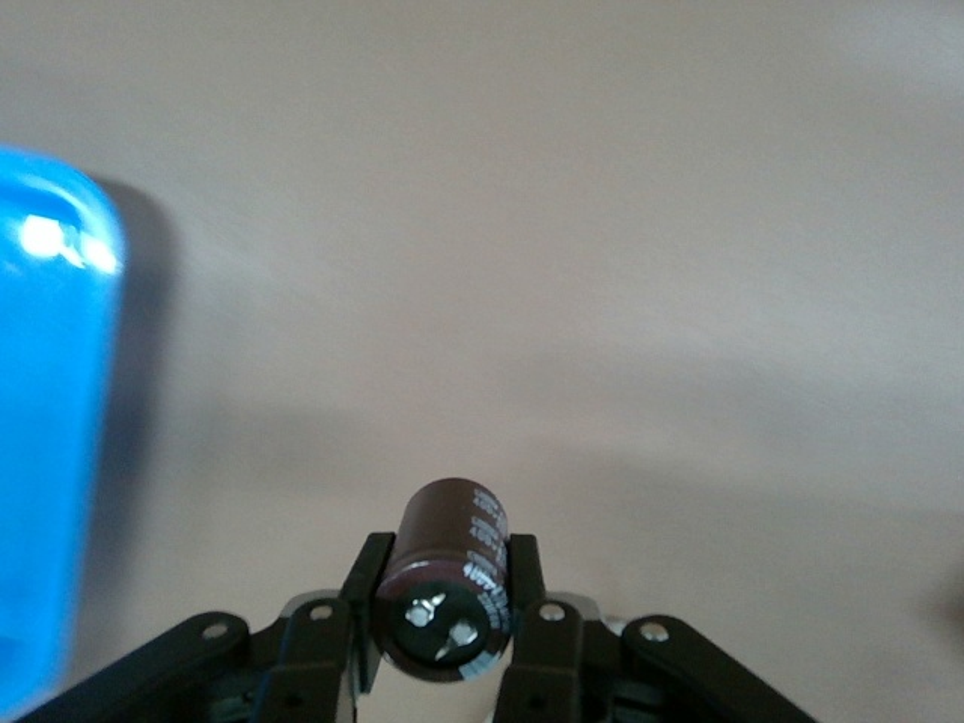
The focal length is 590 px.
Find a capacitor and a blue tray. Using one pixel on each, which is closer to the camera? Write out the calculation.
Capacitor: pixel (443, 618), depth ~ 11.9 cm
Blue tray: pixel (62, 247), depth ~ 28.1 cm
Compare the depths: 11.9 < 28.1
Answer: capacitor
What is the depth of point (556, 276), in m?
0.29
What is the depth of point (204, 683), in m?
0.10
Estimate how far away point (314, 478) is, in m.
0.30
